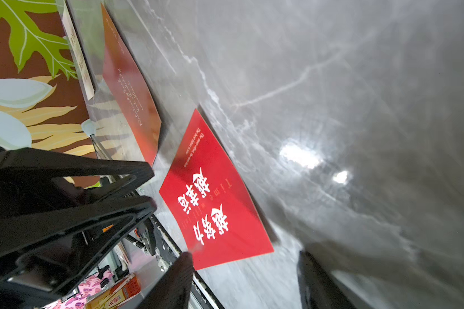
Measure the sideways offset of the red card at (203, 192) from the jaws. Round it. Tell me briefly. About 3 centimeters left, I think.
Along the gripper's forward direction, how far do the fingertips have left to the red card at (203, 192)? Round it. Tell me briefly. The red card at (203, 192) is 6 centimeters ahead.
